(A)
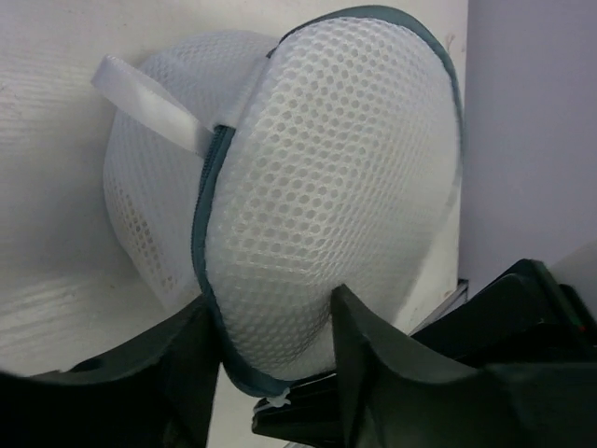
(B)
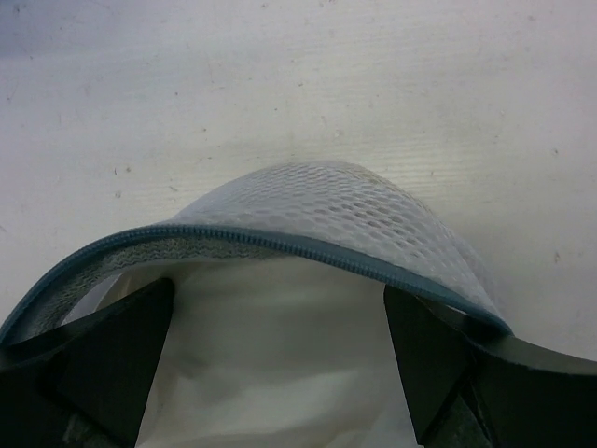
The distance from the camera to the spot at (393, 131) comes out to 9 inches.
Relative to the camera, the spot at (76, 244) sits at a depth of 9 inches.
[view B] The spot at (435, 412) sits 4 inches from the camera.
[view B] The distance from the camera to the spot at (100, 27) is 9 inches.
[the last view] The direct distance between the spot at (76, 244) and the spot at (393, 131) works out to 8 inches.
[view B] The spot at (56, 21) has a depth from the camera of 9 inches.
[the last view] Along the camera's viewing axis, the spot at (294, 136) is 9 inches out.
